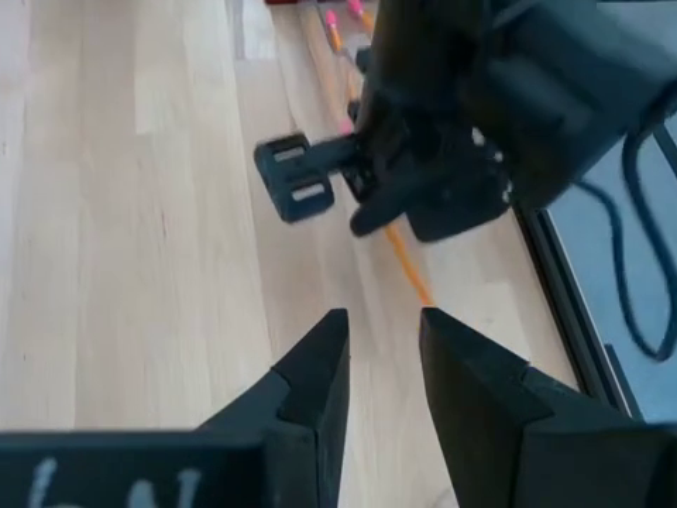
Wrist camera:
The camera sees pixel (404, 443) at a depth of 13.4 inches.
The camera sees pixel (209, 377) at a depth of 13.5 inches.
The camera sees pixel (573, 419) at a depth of 2.3 inches.
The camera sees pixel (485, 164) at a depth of 9.9 inches.
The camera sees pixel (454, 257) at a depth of 16.0 inches.
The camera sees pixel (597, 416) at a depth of 2.3 inches.
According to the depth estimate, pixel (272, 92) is 18.0 inches from the camera.
